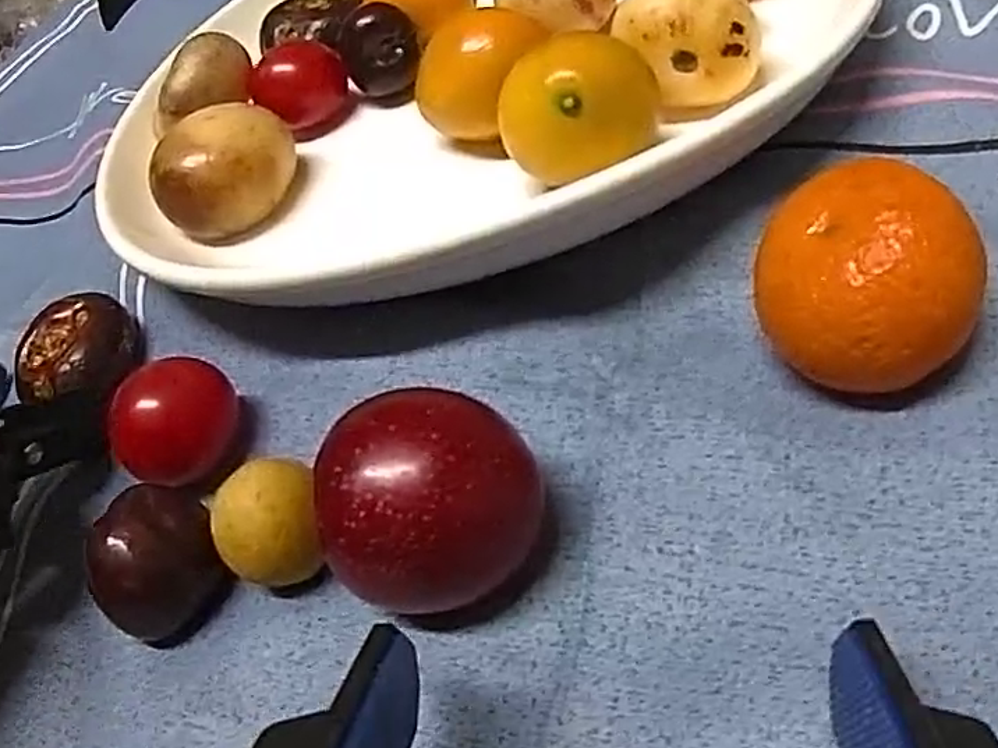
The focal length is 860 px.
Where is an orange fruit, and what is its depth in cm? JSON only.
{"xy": [867, 258], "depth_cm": 13.9}
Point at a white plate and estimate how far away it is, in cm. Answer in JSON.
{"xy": [388, 215], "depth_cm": 22.1}
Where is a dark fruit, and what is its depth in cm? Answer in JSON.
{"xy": [155, 573], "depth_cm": 14.7}
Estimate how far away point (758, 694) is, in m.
0.128
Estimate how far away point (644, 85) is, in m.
0.180
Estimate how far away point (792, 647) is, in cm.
13.2
